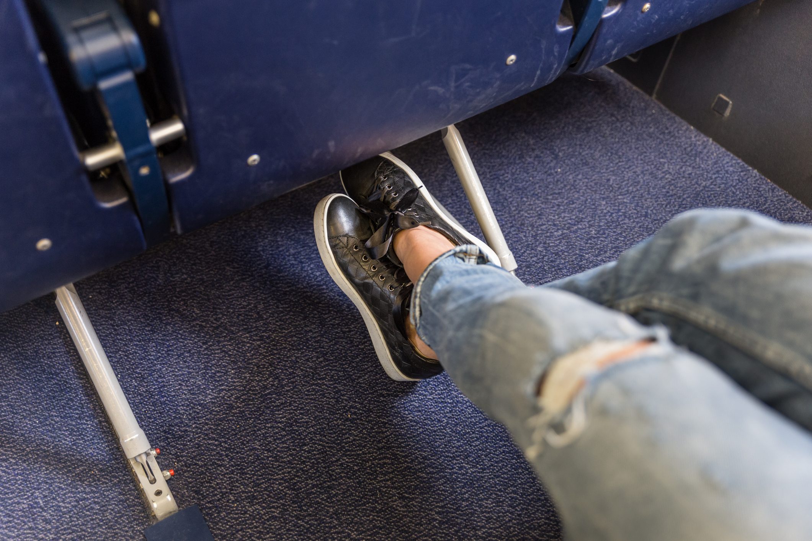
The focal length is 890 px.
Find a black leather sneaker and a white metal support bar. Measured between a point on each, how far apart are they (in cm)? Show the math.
Black leather sneaker: at (370, 286), depth: about 109.8 cm
White metal support bar: at (117, 406), depth: about 101.4 cm
Gap in the image plane: about 31.5 cm
Depth gap = 109.8 - 101.4 = 8.4 cm
Total distance = sqrt(gap in the image plane^2 + depth gap^2) = sqrt(31.5^2 + 8.4^2) = 32.6 cm
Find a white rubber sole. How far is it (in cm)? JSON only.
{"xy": [352, 289], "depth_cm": 111.1}
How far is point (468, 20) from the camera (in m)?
0.870
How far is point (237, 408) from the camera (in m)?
1.076
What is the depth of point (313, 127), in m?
0.862
